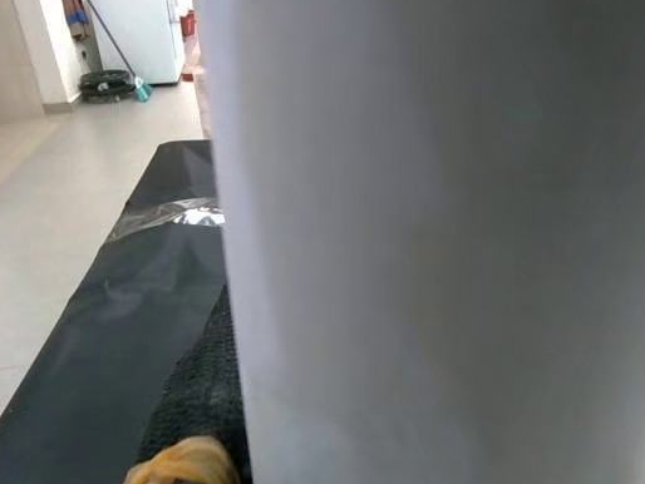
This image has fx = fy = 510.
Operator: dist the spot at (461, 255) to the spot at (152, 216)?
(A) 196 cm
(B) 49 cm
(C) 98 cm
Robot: B
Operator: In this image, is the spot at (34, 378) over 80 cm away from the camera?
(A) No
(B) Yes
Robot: A
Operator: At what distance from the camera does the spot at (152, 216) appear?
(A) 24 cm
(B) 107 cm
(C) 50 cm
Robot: C
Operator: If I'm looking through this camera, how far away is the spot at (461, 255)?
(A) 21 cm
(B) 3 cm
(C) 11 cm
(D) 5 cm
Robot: D
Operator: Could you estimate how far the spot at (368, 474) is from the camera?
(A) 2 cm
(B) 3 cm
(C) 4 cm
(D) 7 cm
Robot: D
